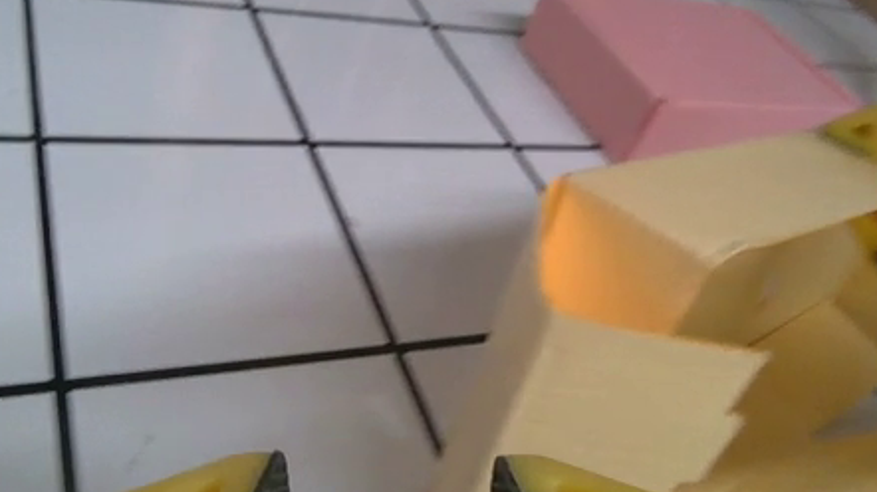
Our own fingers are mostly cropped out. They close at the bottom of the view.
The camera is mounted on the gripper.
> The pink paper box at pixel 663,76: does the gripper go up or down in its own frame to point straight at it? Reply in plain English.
The gripper should go down.
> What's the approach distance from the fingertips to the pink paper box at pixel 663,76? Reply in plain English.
Something like 0.28 m.
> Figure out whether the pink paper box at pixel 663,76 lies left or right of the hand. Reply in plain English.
Right, judging by the image.
